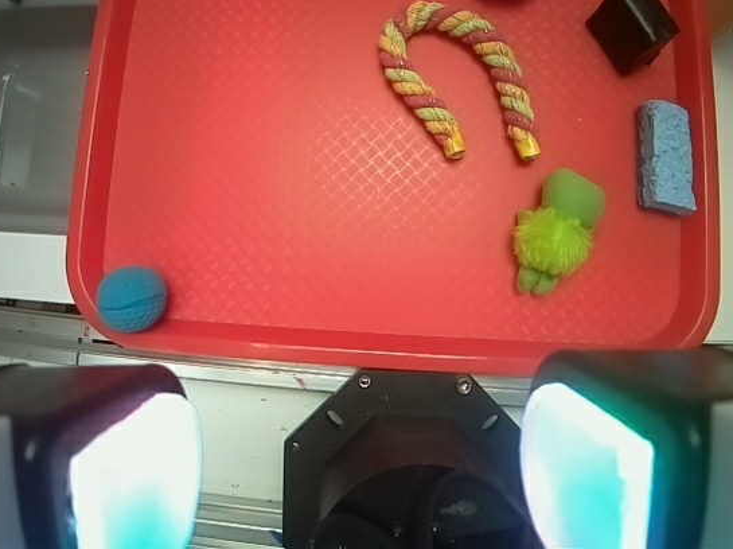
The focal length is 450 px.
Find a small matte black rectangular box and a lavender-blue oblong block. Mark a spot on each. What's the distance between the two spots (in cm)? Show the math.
Small matte black rectangular box: pixel (632, 22), depth ≈ 25.4 cm
Lavender-blue oblong block: pixel (666, 155), depth ≈ 26.3 cm
Offset in the image plane ≈ 8.3 cm
Depth offset = 26.3 − 25.4 = 0.9 cm
Distance = √(offset in the image plane² + depth offset²) = √(8.3² + 0.9²) = 8.3 cm
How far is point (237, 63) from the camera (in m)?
0.30
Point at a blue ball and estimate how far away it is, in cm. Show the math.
Location: (133, 299)
Opposite edges: (97, 300), (167, 300)
Size in pixels = 167 − 97 = 70 px
Real size ≈ 4.0 cm
Distance from the camera = focal length × real size ÷ size in pixels = 450 × 4.0 ÷ 70 = 25.7 cm
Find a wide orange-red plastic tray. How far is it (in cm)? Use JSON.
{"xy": [275, 238], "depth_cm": 28.9}
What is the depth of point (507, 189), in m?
0.29
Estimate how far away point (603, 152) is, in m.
0.29
